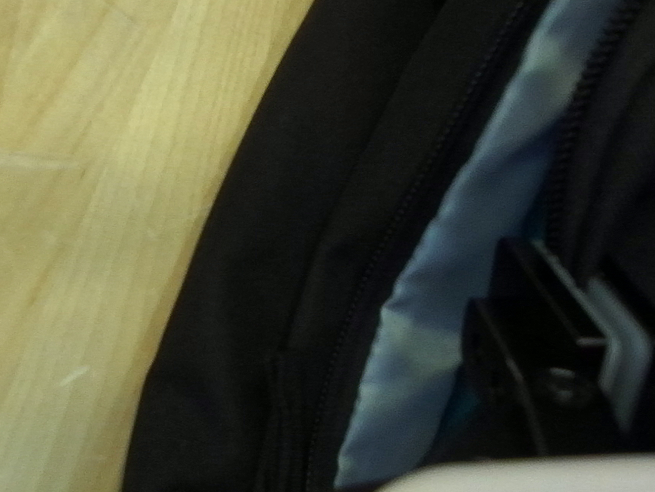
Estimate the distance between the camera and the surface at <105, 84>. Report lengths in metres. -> 0.186 m
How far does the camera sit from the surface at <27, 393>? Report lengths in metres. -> 0.189 m
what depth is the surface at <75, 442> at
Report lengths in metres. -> 0.199 m
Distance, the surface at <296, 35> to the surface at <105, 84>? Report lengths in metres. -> 0.052 m
